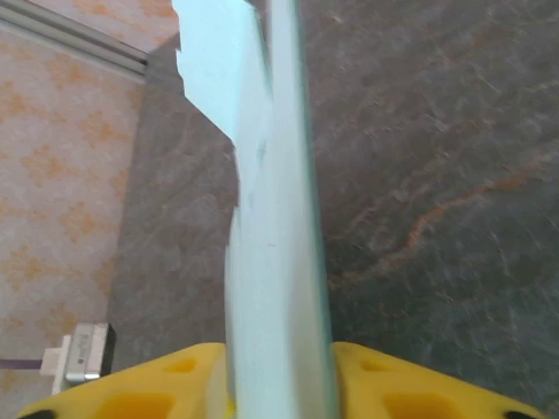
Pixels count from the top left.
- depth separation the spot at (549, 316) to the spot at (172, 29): 39.9 centimeters
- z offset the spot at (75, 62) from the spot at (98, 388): 57.6 centimeters
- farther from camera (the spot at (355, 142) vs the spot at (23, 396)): The spot at (23, 396)
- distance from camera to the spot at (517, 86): 23.7 centimeters
